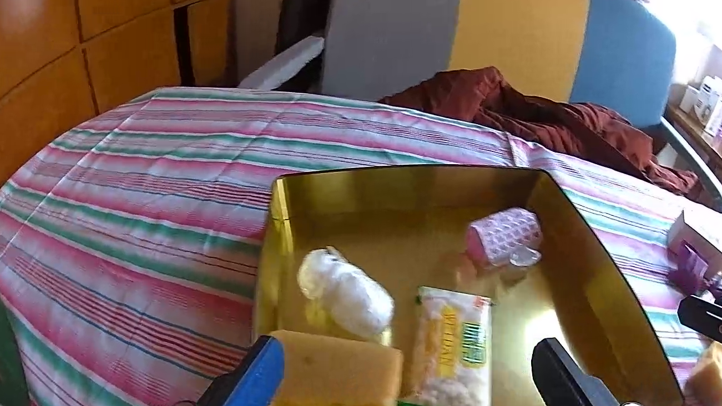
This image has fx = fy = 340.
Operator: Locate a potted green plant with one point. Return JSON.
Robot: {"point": null}
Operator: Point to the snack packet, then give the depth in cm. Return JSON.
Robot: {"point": [457, 355], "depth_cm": 21.0}
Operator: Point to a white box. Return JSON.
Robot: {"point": [698, 238]}
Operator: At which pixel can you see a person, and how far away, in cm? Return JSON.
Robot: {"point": null, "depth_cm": null}
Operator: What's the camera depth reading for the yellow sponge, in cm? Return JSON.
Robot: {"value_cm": 16.2}
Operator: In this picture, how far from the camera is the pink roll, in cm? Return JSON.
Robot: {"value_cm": 28.8}
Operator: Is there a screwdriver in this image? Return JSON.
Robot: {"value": false}
